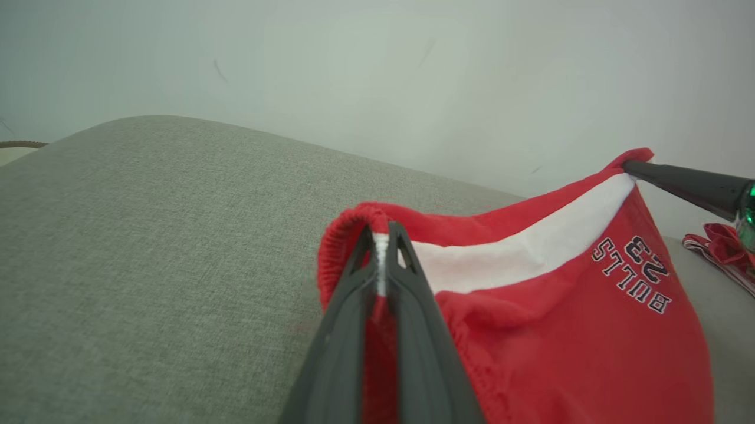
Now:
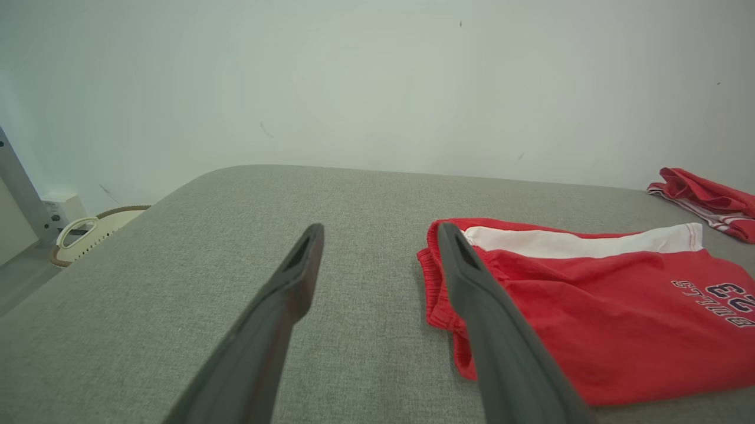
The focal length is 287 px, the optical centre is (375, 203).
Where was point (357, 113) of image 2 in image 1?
[352, 70]
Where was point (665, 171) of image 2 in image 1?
[714, 227]
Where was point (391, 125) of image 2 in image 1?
[395, 97]
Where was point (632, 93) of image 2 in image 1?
[685, 119]
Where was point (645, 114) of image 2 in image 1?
[689, 147]
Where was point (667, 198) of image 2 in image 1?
[711, 260]
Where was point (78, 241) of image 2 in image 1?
out of view
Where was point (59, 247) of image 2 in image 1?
out of view
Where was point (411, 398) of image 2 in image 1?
out of view
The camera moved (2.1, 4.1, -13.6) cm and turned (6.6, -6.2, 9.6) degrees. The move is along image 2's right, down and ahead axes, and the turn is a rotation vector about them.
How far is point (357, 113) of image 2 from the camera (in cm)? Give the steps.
Match in image 1: (352, 70)
Lens distortion: small
Corrected for the turn = (352, 70) rotated by (-6.6, 6.2, -9.6) degrees = (365, 112)
Parallax in x = 365 - 357 = 8 px, too small to triangulate
Estimated depth ≈ 56.7 cm
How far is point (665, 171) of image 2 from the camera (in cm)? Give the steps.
Match in image 1: (714, 227)
Lens distortion: too large to triangulate
Estimated depth ≈ 42.2 cm
